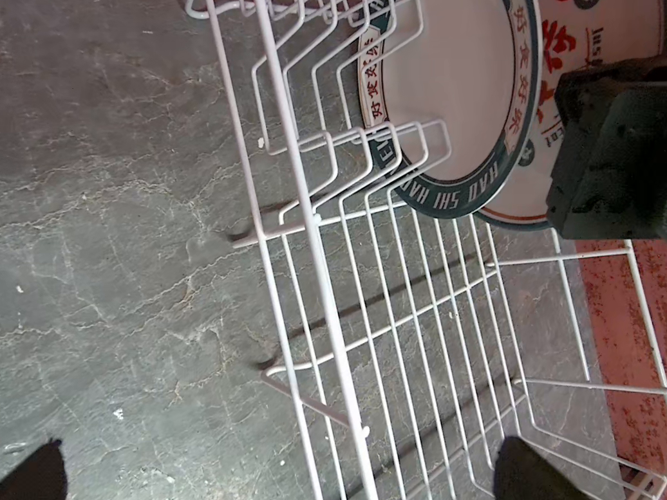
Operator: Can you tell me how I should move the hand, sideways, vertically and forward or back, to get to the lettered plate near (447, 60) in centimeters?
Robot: right: 11.0, up: 4.7 and forward: 22.7
